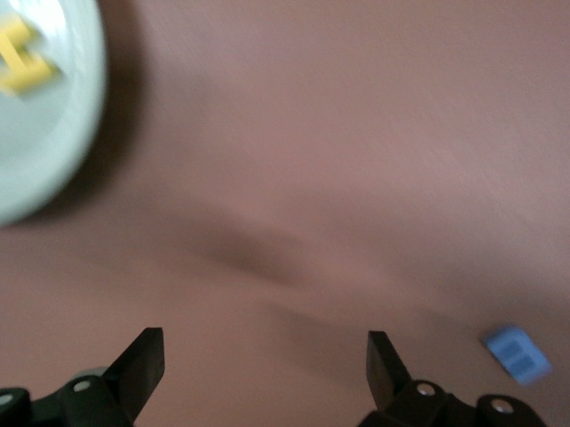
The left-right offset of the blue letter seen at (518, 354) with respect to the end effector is 16 cm to the right.
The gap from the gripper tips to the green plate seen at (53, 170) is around 15 cm.
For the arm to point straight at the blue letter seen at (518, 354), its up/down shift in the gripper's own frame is 3 cm down.
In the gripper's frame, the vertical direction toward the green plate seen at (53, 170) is up.
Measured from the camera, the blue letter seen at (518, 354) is 22 cm away.
